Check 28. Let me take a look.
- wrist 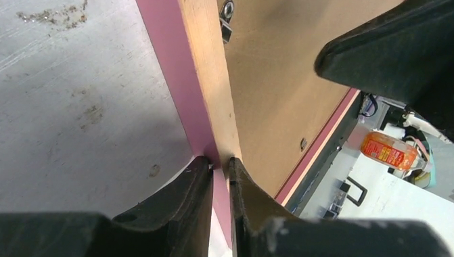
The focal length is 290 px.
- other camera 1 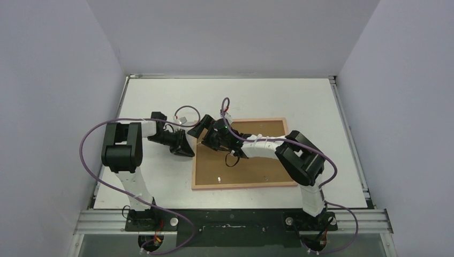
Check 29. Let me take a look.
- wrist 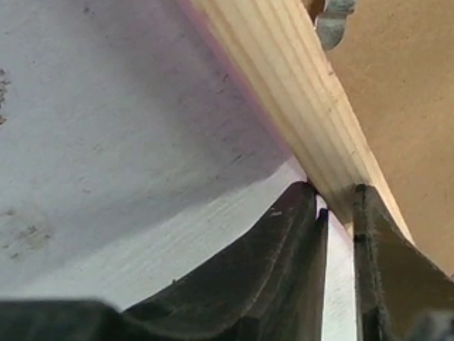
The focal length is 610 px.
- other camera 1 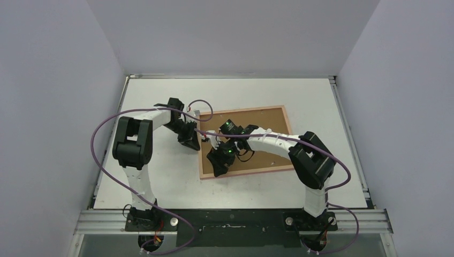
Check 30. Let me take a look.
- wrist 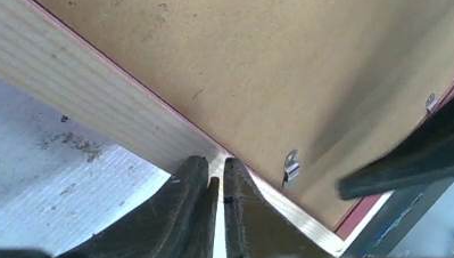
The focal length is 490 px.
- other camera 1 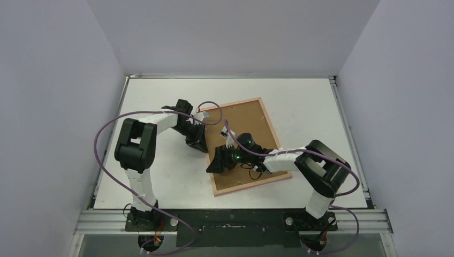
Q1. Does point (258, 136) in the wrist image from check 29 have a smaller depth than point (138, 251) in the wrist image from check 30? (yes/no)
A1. no

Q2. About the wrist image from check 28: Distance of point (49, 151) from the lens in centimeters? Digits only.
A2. 8.8

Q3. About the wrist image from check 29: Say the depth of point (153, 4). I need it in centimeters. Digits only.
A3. 10.9

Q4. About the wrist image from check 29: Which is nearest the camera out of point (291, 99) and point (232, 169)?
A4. point (291, 99)

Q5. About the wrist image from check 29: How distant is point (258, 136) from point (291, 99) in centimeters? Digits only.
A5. 2.9

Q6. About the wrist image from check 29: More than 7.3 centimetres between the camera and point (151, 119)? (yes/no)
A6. yes

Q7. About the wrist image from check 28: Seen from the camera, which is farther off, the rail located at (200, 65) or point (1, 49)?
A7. rail located at (200, 65)

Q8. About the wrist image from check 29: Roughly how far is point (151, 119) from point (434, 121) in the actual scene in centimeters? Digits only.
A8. 8.0

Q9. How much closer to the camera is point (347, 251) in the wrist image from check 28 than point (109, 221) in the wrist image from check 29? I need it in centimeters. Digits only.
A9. 10.9

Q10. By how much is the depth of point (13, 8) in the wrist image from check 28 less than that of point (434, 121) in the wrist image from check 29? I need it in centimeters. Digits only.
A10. 9.6

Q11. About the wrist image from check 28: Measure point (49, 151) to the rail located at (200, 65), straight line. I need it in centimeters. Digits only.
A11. 5.5

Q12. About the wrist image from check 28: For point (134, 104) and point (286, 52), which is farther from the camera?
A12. point (286, 52)

